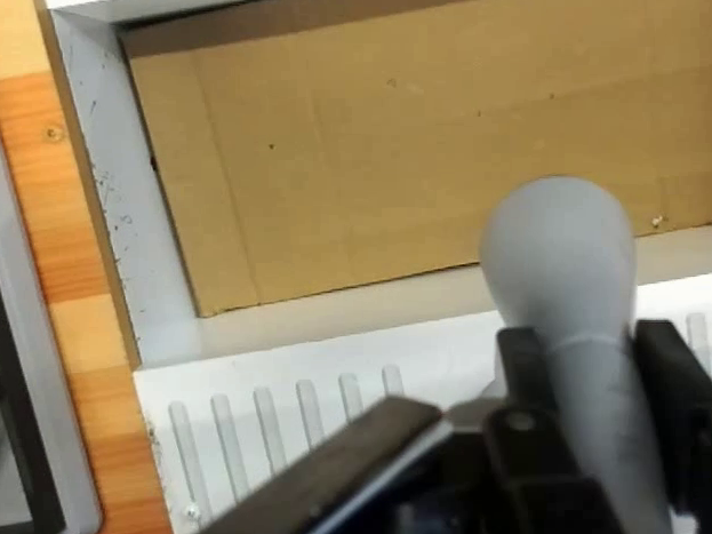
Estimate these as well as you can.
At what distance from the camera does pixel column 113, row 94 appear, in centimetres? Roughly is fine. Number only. 41
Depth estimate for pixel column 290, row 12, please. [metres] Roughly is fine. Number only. 0.42
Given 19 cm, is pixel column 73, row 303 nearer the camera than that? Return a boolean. False
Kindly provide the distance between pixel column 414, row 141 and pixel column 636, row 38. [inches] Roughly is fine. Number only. 5
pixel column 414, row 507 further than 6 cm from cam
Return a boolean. True
